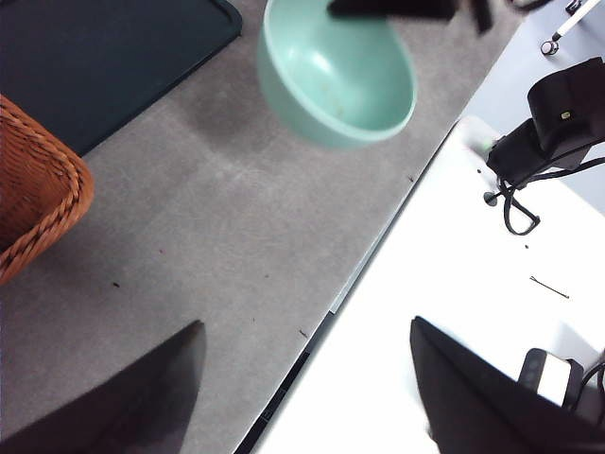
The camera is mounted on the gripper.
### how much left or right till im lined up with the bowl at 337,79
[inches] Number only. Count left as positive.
-0.9

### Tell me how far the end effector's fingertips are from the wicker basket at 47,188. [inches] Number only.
10.8

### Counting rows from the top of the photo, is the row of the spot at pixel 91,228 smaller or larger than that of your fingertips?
smaller

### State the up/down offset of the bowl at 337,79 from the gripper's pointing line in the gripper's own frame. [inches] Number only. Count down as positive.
-2.4

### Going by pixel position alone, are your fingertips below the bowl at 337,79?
yes

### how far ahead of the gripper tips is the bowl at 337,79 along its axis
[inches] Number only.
11.4

